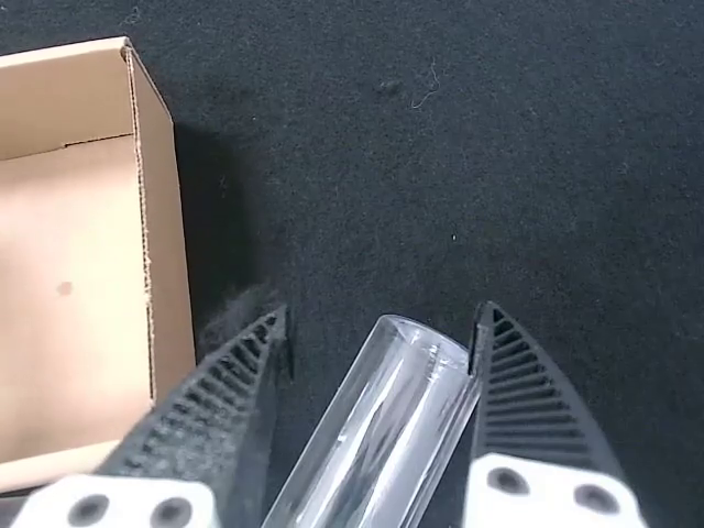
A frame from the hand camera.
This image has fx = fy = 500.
<question>Work out whether the spot at pixel 163,315 or the spot at pixel 199,284 is the more distant one.</question>
<answer>the spot at pixel 199,284</answer>
<question>Work out whether the spot at pixel 198,164 or the spot at pixel 341,485 is the more distant one.</question>
<answer>the spot at pixel 198,164</answer>
<question>The spot at pixel 353,85 — depth? Measure in centimetres.</question>
<answer>24.0 centimetres</answer>
<question>What's the distance between the spot at pixel 199,284 and the spot at pixel 457,240? Measure in centimetres.</question>
<answer>11.0 centimetres</answer>
<question>Checking: how far is the spot at pixel 198,164 from the spot at pixel 341,485? Measure in centimetres.</question>
<answer>15.0 centimetres</answer>
